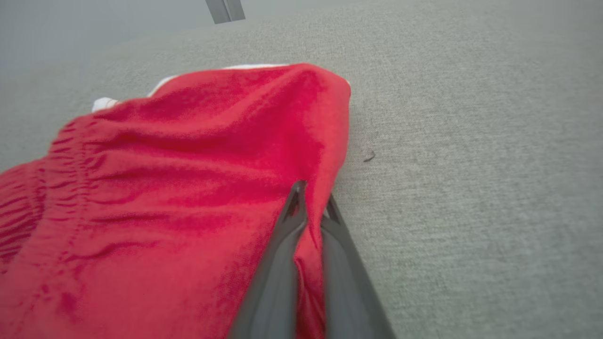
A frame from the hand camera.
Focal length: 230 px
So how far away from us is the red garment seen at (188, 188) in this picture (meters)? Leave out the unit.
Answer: 0.118
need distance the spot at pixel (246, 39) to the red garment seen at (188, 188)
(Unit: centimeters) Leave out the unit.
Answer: 17.1
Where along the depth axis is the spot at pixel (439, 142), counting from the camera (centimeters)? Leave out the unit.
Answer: 12.2
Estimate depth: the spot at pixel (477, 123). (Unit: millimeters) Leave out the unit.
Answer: 126
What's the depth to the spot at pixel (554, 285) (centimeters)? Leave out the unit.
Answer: 8.0
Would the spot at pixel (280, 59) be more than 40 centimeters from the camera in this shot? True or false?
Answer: False
